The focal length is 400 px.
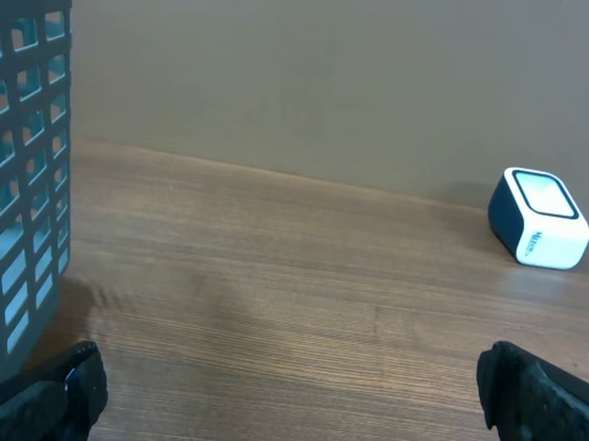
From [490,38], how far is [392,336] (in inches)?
16.46

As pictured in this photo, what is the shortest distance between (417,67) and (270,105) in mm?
213

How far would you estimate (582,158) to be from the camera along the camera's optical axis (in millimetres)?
588

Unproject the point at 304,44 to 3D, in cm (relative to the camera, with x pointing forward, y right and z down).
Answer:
(54.3, 1.4, -24.0)

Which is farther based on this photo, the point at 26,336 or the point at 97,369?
the point at 26,336

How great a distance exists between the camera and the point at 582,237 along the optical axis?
0.48m

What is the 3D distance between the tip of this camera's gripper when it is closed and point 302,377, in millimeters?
224

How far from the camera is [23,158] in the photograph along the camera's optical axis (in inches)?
7.95

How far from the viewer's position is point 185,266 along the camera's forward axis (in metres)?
0.40

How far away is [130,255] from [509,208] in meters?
0.47

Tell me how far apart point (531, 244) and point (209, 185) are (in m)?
0.42

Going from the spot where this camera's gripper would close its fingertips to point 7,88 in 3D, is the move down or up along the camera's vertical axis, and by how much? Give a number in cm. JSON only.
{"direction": "up", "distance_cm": 9.3}

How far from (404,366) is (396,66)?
0.40 meters

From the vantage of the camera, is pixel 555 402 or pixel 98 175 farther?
pixel 98 175

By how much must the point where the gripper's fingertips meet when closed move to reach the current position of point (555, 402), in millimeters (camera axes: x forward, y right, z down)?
(-24, 47, -1)

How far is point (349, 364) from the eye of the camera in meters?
0.32

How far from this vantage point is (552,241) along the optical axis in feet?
1.59

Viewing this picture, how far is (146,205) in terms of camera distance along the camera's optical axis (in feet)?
1.59

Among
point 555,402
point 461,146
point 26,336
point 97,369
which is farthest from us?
point 461,146

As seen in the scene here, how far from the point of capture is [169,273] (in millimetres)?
382

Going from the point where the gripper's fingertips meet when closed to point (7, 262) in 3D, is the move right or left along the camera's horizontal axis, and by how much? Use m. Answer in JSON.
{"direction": "left", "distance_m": 0.147}

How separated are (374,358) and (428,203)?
0.35m

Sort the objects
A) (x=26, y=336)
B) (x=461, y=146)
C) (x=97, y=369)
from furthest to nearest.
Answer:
1. (x=461, y=146)
2. (x=26, y=336)
3. (x=97, y=369)

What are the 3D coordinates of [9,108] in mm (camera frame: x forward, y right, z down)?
(180, -130, -51)

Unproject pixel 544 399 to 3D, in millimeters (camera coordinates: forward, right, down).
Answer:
(74, 47, 34)

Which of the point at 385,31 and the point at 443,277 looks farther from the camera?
the point at 385,31

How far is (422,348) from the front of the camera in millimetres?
348
